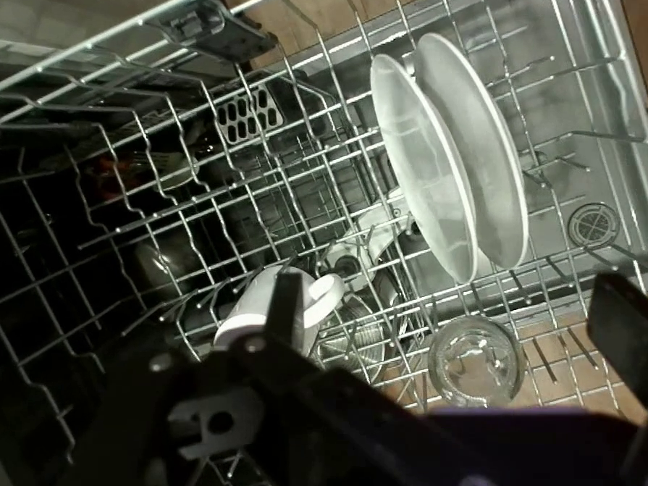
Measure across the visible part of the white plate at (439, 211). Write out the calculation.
Physical size ≈ 18.3 cm
Edges: (383, 55), (472, 278)
Size in the image = √((472 - 383)² + (278 - 55)²) = 240 px
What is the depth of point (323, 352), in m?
0.597
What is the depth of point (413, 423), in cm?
8.5
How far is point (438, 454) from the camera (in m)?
0.075
